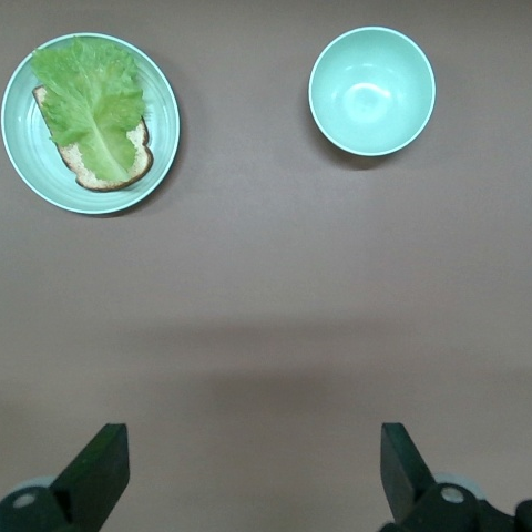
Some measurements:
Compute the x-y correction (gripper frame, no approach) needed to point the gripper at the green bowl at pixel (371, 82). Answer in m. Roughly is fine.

right: 0.11 m / up: 0.25 m

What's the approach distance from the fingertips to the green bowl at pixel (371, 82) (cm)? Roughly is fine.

approx. 35 cm

